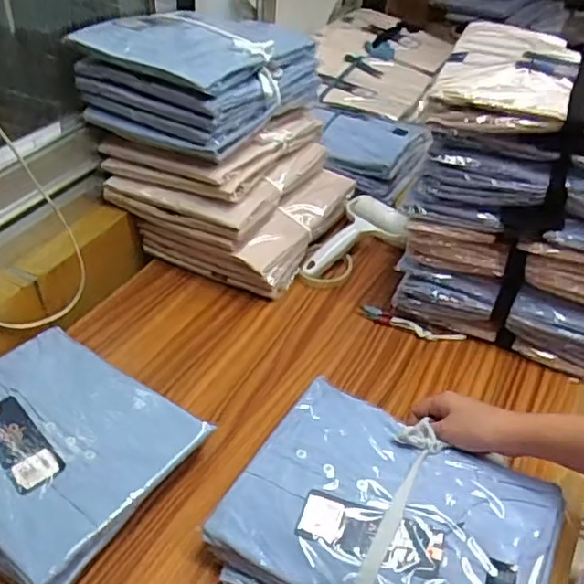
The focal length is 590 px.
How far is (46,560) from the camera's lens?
457 mm

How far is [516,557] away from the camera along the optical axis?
0.47 metres

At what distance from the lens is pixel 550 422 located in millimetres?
518

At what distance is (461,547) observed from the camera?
0.47 meters

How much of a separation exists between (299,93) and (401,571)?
0.64 meters

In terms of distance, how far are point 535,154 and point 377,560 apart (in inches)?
16.50

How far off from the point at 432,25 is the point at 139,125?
1.26 meters

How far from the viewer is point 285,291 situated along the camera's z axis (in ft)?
2.63

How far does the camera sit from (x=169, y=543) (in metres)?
0.52

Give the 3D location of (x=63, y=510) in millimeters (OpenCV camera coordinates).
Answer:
(-199, 190, 489)

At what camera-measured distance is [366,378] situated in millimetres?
707

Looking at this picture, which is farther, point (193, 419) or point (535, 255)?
point (535, 255)

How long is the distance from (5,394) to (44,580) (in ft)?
0.70

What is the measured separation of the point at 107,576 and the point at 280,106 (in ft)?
2.00

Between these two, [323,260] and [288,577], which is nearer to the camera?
[288,577]

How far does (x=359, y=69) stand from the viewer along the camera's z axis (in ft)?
3.78

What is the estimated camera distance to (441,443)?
570 mm

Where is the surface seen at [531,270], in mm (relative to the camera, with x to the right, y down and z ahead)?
(267, -22, 678)

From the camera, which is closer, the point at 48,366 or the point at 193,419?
the point at 193,419

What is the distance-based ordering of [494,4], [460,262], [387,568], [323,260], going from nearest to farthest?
[387,568], [460,262], [323,260], [494,4]

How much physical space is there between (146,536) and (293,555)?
147 mm

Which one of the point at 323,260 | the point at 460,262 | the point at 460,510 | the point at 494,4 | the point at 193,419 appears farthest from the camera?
the point at 494,4

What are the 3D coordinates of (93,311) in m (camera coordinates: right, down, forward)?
(-0.258, 0.027, 0.763)
